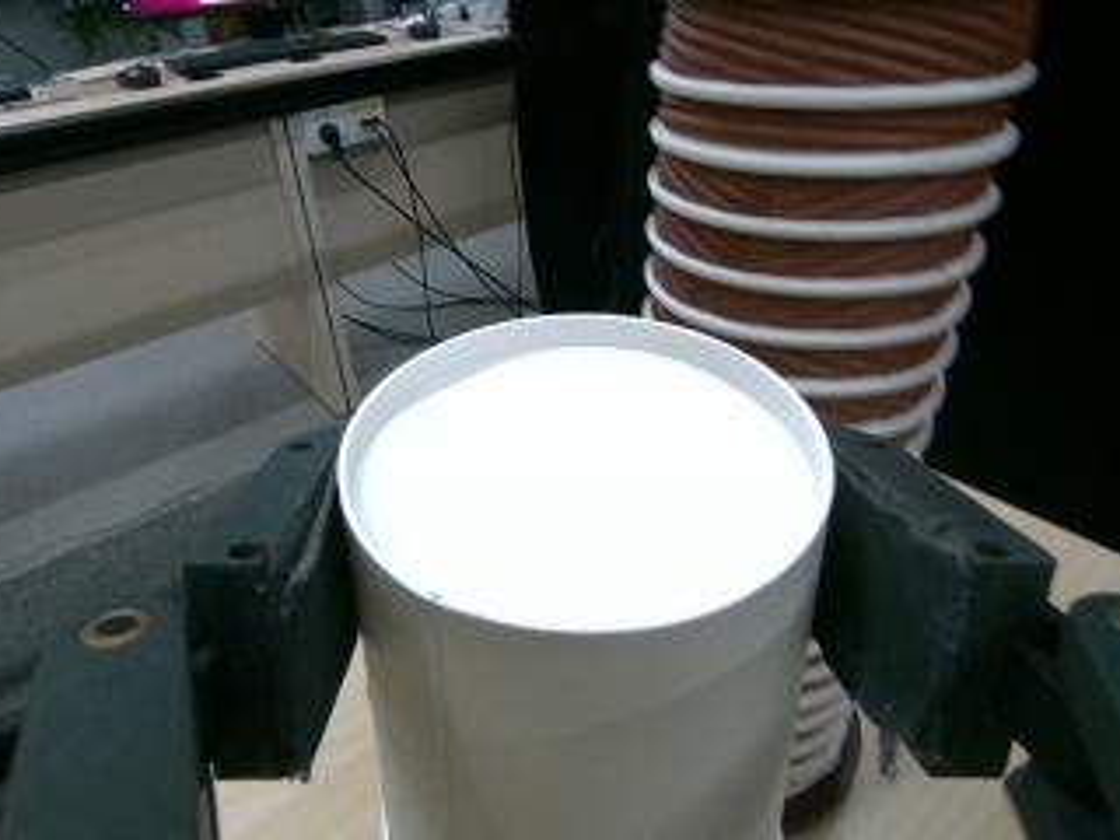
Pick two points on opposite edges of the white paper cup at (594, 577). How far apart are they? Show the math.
Real size ~ 4.8 cm
Edges: (355, 577), (813, 577)
Size in the image = 813 - 355 = 458 px
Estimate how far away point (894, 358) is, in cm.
19.2
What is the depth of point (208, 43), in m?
1.601
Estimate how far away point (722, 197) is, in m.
0.183
